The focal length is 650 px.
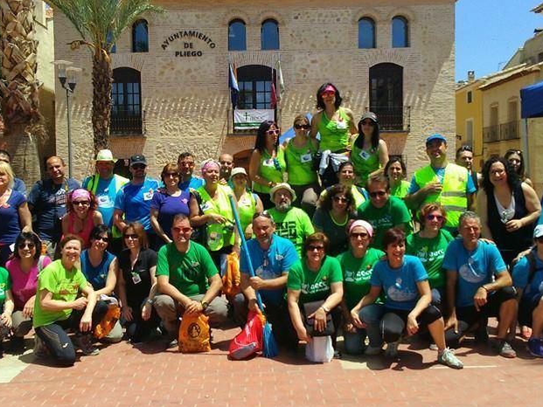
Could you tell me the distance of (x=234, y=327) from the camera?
6.96 m

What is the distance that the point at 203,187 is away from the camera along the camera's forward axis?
22.0ft

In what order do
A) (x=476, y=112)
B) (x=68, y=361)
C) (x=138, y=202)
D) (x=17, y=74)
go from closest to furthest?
(x=68, y=361) < (x=138, y=202) < (x=17, y=74) < (x=476, y=112)

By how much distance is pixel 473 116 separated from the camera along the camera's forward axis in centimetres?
4061

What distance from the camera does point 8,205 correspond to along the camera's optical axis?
6.24 m

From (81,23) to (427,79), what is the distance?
563 inches

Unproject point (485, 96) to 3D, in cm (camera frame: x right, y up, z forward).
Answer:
(1255, 628, 3849)

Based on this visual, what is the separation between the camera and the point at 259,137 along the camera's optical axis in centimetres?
708

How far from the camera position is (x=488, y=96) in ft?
125

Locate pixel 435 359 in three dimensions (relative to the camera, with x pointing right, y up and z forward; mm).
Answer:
(1382, -1321, 5530)

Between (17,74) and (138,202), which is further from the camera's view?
(17,74)

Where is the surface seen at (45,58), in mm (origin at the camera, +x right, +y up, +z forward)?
(-10517, 6760, 29913)

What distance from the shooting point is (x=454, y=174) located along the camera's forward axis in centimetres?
657

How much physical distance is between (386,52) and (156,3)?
9.63 meters

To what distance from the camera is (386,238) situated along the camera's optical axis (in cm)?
547

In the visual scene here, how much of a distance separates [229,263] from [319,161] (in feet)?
5.22

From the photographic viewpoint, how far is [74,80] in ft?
56.4

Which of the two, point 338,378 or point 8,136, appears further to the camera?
point 8,136

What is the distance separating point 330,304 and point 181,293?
1.43 meters

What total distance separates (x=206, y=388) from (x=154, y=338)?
1.64m

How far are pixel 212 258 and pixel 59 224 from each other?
1628 millimetres

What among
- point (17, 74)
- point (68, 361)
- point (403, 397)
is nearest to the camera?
point (403, 397)

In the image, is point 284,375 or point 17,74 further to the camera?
point 17,74
